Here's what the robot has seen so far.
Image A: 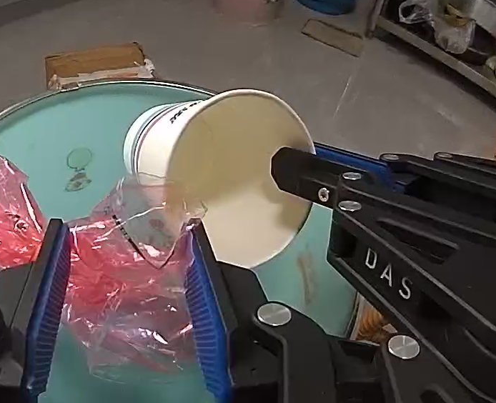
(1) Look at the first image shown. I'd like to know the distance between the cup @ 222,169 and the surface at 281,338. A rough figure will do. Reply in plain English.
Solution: Looks like 11 cm.
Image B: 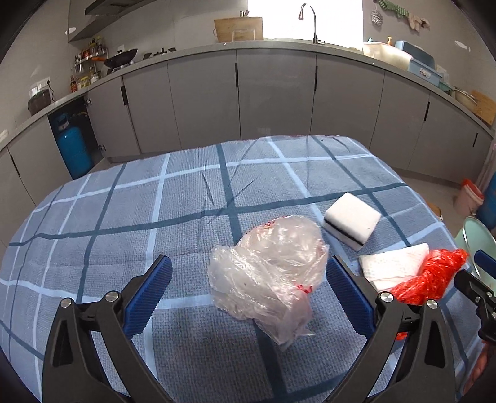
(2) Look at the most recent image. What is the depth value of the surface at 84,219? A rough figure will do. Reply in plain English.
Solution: About 23 cm from the camera.
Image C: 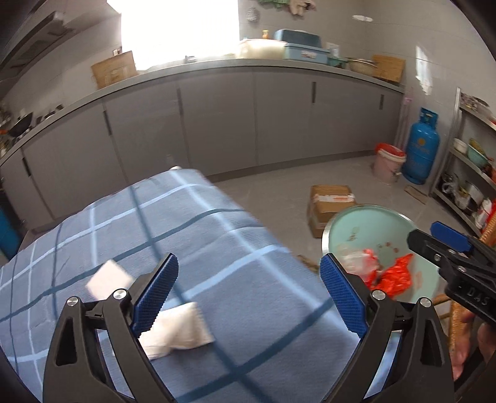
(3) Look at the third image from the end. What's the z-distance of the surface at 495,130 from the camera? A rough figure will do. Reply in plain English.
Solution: The camera is 141 cm from the surface at 495,130.
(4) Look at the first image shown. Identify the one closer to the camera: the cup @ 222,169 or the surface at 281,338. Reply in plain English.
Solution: The surface at 281,338 is nearer.
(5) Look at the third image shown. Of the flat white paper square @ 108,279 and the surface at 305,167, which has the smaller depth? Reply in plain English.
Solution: Closer: the flat white paper square @ 108,279
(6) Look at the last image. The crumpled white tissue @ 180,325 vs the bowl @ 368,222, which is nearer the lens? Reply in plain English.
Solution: The crumpled white tissue is the nearer one.
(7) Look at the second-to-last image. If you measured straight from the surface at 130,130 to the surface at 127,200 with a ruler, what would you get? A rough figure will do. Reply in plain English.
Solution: Around 125 cm.
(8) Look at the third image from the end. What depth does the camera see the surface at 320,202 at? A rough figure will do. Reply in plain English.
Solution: Roughly 17 cm from the viewpoint.
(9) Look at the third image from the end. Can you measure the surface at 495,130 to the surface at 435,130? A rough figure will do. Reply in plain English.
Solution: Around 34 cm, point to point.
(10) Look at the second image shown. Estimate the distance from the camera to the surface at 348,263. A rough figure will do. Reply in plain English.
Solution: Somewhere near 18 cm.
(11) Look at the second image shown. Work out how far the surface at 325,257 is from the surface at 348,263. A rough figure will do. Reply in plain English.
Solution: It's about 7 cm.
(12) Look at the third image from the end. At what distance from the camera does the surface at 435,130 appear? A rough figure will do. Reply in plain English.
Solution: It's 128 cm away.
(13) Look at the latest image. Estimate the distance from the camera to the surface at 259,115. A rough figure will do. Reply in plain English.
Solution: Roughly 105 cm.
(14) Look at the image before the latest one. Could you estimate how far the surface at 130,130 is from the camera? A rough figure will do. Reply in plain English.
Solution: Roughly 116 cm.
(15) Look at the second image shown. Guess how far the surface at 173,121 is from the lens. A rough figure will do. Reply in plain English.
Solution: About 111 cm.
